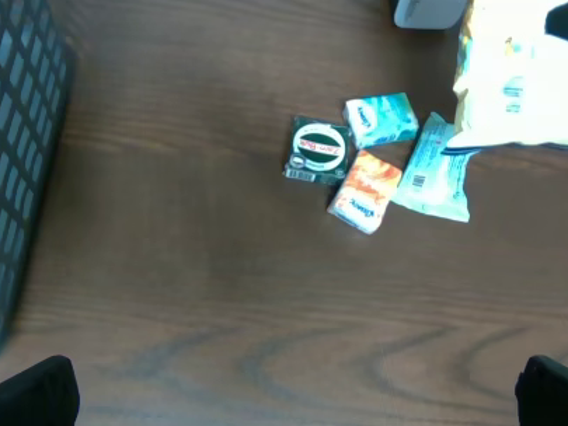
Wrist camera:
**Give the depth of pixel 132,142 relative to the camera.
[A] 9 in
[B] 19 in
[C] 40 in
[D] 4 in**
B

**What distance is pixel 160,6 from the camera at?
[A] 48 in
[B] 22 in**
B

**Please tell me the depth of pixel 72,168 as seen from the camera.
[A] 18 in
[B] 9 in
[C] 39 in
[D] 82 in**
A

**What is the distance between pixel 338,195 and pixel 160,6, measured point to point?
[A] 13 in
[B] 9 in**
A

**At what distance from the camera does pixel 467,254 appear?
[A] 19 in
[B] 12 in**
A

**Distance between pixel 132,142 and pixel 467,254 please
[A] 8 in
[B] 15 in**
B

